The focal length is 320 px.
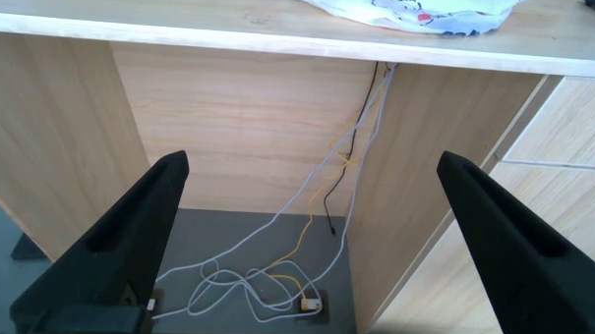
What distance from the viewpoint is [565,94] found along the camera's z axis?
0.385 meters

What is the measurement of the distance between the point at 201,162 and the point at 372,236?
0.635 meters

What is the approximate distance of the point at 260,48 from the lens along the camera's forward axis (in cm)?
33.6

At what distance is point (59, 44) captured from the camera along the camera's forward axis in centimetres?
69.3

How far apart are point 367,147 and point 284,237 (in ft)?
1.582

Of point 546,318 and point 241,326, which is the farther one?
point 241,326

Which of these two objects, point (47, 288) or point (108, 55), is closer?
point (47, 288)

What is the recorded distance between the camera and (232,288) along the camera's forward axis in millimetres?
1152

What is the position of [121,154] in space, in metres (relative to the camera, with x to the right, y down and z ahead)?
(-0.518, -0.035, 0.969)

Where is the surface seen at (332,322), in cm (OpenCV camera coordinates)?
(11.8, 52.5, 111.2)

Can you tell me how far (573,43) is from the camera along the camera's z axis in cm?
38.8

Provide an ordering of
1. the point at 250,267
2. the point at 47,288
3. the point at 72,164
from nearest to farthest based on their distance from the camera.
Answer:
the point at 47,288 < the point at 72,164 < the point at 250,267

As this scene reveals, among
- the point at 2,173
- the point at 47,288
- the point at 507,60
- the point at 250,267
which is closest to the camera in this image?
the point at 47,288

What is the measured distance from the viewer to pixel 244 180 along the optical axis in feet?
4.079

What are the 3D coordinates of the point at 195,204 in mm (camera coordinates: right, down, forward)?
(-419, 156, 1352)

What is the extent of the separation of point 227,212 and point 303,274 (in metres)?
0.397

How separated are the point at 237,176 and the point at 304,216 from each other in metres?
0.327

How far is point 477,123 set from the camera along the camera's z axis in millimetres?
522

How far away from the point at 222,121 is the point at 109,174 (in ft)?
1.168

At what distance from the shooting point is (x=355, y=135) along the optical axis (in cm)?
106.8

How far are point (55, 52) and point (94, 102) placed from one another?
0.525ft

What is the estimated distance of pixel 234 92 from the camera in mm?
979

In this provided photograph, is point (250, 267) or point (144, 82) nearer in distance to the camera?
point (144, 82)
